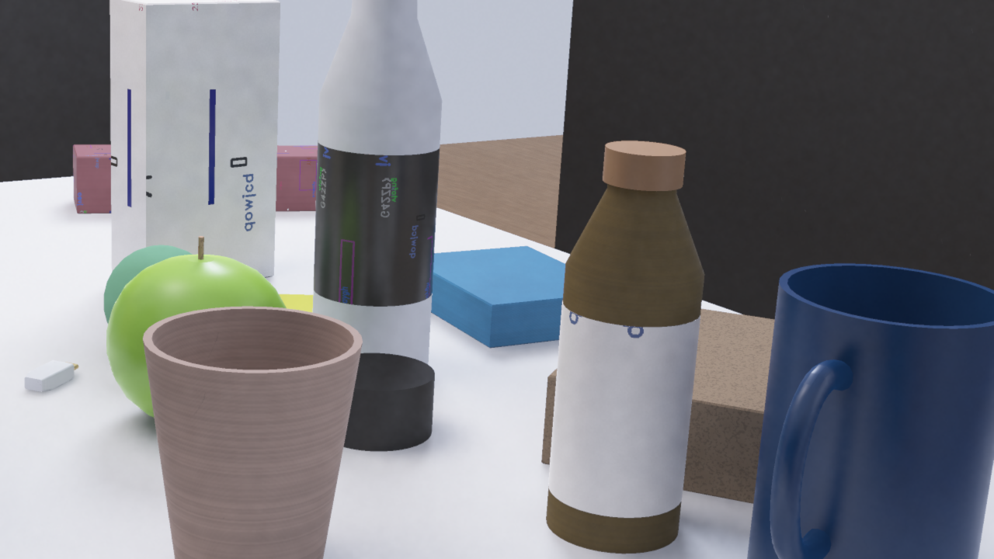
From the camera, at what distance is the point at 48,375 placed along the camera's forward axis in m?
0.701

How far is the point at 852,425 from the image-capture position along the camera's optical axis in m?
0.513

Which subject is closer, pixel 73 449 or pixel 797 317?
pixel 797 317

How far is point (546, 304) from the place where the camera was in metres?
0.817

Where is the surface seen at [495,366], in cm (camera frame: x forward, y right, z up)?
(77.8, -0.1, -4.5)

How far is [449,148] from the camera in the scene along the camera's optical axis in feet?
21.667

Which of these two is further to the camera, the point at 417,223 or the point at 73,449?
the point at 417,223

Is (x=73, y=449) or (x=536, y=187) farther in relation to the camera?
(x=536, y=187)

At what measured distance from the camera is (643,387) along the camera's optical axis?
55.4cm

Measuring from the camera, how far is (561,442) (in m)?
0.575

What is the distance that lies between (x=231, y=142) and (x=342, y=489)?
0.321m

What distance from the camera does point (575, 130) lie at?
1.468 meters

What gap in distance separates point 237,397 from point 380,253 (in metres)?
0.238

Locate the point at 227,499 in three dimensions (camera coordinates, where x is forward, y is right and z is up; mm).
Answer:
(508, -92, -75)

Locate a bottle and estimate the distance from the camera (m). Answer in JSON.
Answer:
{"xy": [627, 360], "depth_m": 0.551}

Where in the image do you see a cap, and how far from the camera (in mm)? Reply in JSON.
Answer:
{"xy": [390, 404], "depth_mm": 651}

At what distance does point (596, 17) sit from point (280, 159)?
0.460m

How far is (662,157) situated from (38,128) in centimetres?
92.9

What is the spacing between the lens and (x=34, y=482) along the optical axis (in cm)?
60.2
